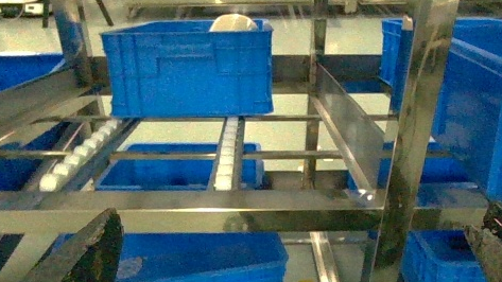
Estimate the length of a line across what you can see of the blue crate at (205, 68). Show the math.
Real span ≈ 30.2 cm
Edges: (109, 70), (271, 67)
Span in the image = √((271 - 109)² + (70 - 67)²) = 162 px
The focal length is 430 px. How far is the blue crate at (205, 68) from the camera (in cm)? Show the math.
Depth = focal length × real span / span in the image = 430 × 30.2 / 162 = 80.2 cm
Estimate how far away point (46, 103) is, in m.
1.003
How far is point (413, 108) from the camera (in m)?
0.449
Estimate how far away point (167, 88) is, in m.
0.806
